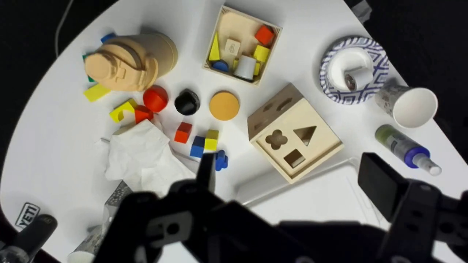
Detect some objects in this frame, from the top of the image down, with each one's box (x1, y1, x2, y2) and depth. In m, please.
- wooden shape sorter box: [203, 6, 282, 87], 0.596 m
- red block: [255, 25, 274, 45], 0.585 m
- yellow block: [208, 32, 220, 61], 0.609 m
- tan water bottle: [84, 34, 178, 91], 0.405 m
- patterned paper plate: [319, 37, 389, 105], 0.614 m
- yellow block: [253, 45, 270, 62], 0.601 m
- paper cup: [234, 55, 257, 80], 0.584 m
- wooden shape sorter box: [248, 84, 344, 183], 0.556 m
- paper cup: [375, 84, 438, 128], 0.584 m
- yellow block: [83, 84, 111, 102], 0.631 m
- red block: [143, 85, 168, 113], 0.620 m
- black bottle cap: [174, 89, 200, 116], 0.619 m
- orange round lid: [209, 91, 240, 121], 0.654 m
- yellow block: [109, 99, 137, 123], 0.655 m
- red block: [135, 105, 154, 124], 0.639 m
- crumpled white tissue: [105, 120, 195, 197], 0.633 m
- red block: [174, 122, 192, 144], 0.632 m
- yellow block: [204, 130, 219, 151], 0.640 m

